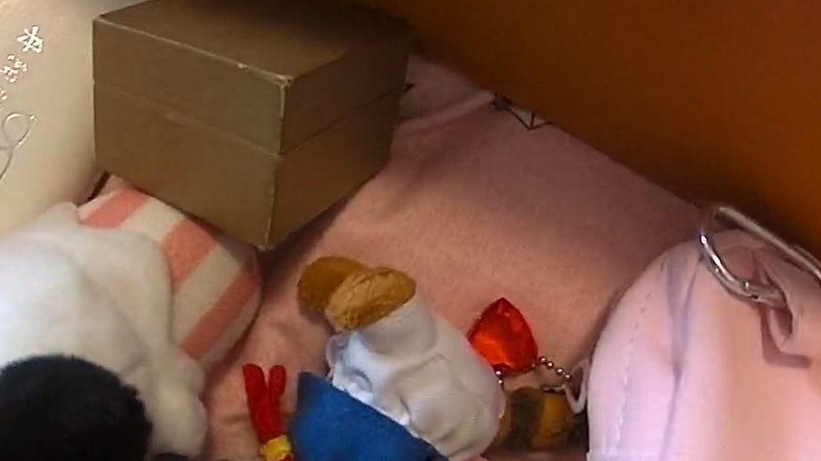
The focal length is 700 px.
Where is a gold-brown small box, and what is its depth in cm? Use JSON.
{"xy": [243, 104], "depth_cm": 14.3}
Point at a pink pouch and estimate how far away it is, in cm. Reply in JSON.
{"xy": [738, 384], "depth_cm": 13.1}
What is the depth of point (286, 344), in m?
0.182
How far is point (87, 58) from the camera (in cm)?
18.3
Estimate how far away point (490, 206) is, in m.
0.182
